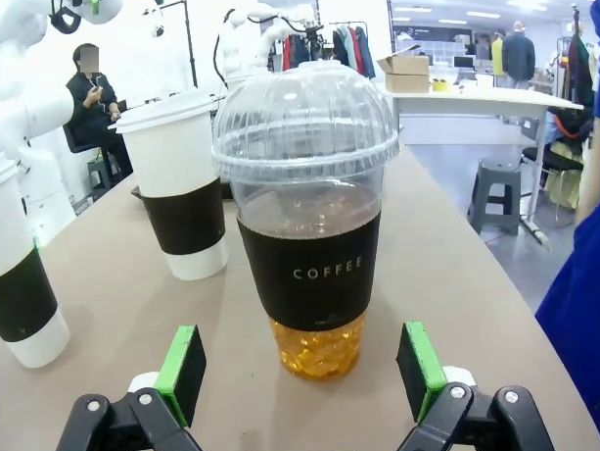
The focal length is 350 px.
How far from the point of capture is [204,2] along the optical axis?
2.216 metres

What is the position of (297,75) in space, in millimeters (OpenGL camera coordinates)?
(-1, 63, -140)

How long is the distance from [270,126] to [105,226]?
452 millimetres

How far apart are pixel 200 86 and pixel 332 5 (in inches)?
102.06

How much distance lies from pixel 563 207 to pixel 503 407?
115.58 inches

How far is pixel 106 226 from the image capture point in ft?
1.587

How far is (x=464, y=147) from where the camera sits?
12.616 feet

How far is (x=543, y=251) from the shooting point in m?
1.769

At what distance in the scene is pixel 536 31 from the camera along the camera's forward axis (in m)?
4.351

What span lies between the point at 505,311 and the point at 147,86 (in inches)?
105.80

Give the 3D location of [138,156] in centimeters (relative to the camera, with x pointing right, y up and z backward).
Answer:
(-13.3, 5.7, -26.8)

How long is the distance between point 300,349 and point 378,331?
2.97 inches

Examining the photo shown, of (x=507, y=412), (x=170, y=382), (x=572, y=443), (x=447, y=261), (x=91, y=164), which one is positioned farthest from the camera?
(x=91, y=164)

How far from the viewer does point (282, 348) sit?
0.702ft

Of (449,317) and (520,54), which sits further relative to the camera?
(520,54)

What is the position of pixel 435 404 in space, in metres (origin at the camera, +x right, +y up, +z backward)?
(0.037, -0.049, -0.083)

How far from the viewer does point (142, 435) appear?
84mm

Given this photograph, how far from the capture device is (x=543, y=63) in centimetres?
452.4

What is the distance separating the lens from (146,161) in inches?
10.57

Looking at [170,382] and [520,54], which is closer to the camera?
[170,382]

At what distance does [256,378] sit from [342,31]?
4047 millimetres

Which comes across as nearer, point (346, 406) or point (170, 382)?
point (170, 382)

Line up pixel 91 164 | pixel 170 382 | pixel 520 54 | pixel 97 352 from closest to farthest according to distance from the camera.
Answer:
pixel 170 382
pixel 97 352
pixel 91 164
pixel 520 54
